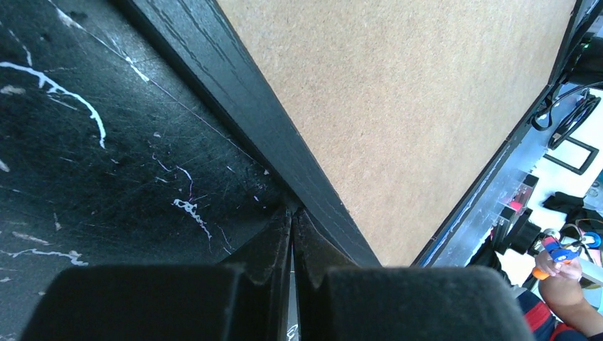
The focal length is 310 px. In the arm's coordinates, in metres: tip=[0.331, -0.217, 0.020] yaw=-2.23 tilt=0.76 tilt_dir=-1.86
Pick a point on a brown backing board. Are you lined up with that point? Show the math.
Brown backing board: pixel (407, 79)
Spot straight below the gripper: (291, 210)
Gap right in the image ≈ 0.065 m
Gap up in the image ≈ 0.052 m
Image right, in the arm's axes = (cos(yaw), sin(yaw)) = (cos(-2.23), sin(-2.23)) = (-0.612, -0.790)
Image up, in the arm's axes = (-sin(yaw), cos(yaw)) = (0.790, -0.612)
Move = gap right × image right + gap up × image up = 0.065 × (-0.612, -0.790) + 0.052 × (0.790, -0.612) = (0.001, -0.083) m
New position = tip + move = (0.331, -0.217) + (0.001, -0.083) = (0.332, -0.300) m
Distance to move = √(0.001² + (-0.083)²) = 0.083 m
Lined up (within 0.02 m)? 0.083 ≥ 0.02, so no
